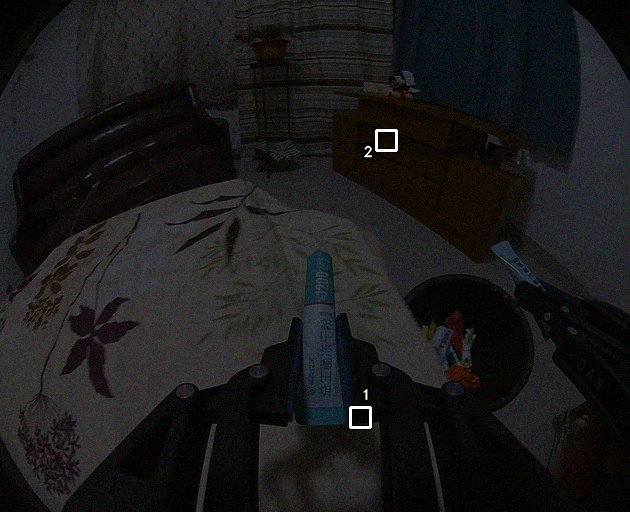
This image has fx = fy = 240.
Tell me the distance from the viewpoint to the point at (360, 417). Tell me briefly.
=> Approximately 64 millimeters.
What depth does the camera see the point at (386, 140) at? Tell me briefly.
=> Roughly 1284 millimeters from the viewpoint.
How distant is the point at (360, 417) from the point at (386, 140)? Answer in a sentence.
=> My estimate is 1515 millimeters.
